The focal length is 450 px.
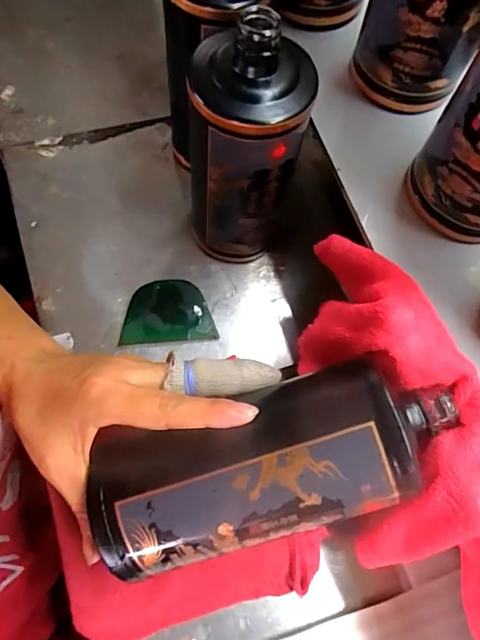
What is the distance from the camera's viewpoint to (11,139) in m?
0.447

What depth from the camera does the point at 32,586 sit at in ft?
1.174

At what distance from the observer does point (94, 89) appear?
1.565 feet

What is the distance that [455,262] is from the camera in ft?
0.979

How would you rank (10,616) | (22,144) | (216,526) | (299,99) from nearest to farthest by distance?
(216,526), (299,99), (10,616), (22,144)

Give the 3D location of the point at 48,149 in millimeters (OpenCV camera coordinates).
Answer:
(-192, -170, 448)

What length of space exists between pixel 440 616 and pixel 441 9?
40.1 centimetres

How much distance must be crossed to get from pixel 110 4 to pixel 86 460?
1.807 ft

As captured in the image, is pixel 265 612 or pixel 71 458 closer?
pixel 71 458

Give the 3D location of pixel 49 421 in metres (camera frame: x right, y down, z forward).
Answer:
(-0.103, 0.055, 0.241)

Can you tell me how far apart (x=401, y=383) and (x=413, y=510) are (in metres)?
0.070

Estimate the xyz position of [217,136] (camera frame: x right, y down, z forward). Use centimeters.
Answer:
(-1.4, -11.3, 27.7)

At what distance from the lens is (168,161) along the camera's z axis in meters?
0.450

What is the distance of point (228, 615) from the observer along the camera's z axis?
1.066 feet

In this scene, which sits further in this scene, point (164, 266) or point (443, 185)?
point (164, 266)

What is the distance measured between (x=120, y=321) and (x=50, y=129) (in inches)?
8.84

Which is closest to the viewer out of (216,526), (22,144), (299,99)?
(216,526)

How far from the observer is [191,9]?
11.81 inches

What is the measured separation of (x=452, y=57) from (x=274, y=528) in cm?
30.4

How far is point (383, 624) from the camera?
0.322 m

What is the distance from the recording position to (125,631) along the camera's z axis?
280 mm

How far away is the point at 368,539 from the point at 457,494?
2.84 inches

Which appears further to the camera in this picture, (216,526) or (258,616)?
(258,616)
